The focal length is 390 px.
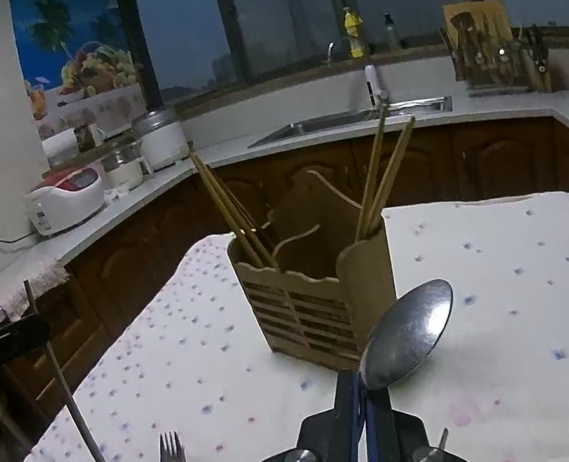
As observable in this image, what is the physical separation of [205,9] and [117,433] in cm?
232.1

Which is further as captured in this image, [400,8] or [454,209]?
[400,8]

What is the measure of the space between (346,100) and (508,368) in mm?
1722

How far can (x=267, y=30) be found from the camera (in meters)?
2.007

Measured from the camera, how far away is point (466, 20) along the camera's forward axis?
1.328 metres

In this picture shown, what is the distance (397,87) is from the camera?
1705mm

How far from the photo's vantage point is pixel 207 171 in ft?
1.338

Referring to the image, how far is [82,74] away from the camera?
190.4cm

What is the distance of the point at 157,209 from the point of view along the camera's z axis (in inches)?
58.48

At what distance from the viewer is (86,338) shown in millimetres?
1107

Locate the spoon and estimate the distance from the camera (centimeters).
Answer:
(409, 333), 11.4 centimeters

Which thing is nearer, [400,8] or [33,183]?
[33,183]

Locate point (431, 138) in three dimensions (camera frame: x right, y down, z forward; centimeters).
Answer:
(49.2, -33.1, 125.8)

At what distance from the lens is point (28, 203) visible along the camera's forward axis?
1376mm

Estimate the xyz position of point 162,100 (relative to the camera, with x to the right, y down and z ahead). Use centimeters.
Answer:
(-82.7, -86.6, 241.6)

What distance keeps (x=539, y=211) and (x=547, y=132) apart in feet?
2.642

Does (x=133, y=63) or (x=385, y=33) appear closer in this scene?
(x=385, y=33)

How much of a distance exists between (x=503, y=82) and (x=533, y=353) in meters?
1.486
